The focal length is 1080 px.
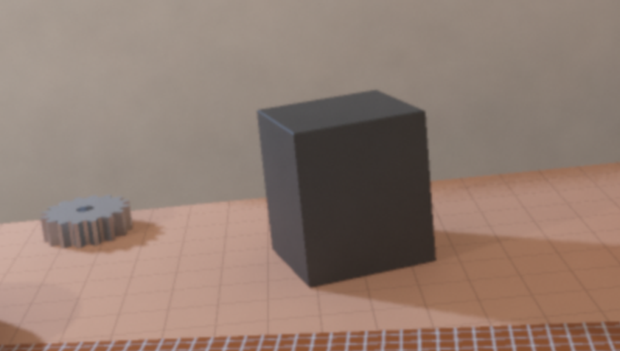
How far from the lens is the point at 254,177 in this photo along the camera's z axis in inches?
34.67

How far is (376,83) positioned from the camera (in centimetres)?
86.2

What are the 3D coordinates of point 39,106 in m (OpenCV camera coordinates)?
(-0.217, -0.055, 0.857)

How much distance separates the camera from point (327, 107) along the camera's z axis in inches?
23.54

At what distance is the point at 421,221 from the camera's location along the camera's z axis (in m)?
0.586

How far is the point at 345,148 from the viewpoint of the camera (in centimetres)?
56.1

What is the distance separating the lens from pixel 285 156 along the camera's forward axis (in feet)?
1.875

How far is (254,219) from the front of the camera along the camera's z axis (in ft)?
2.272

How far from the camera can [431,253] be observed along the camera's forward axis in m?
0.593

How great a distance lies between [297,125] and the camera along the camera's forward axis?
22.30 inches
